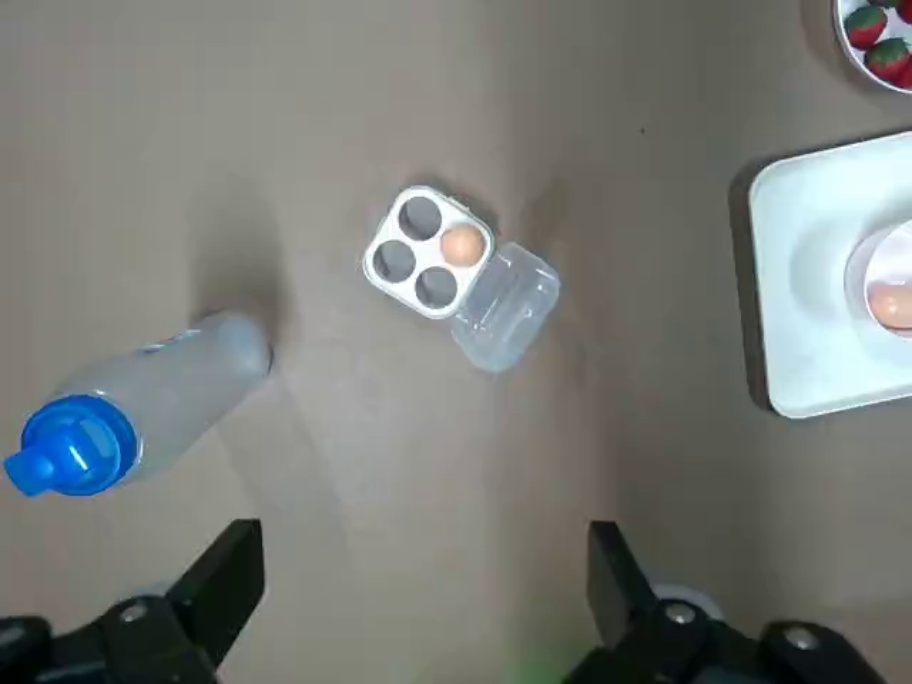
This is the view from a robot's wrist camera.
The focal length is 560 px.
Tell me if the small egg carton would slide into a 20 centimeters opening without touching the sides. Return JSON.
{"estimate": true}
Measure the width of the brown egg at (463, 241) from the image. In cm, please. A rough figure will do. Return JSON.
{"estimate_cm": 4}
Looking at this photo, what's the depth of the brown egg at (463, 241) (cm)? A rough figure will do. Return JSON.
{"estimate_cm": 49}
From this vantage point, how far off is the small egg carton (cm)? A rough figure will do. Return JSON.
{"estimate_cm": 54}
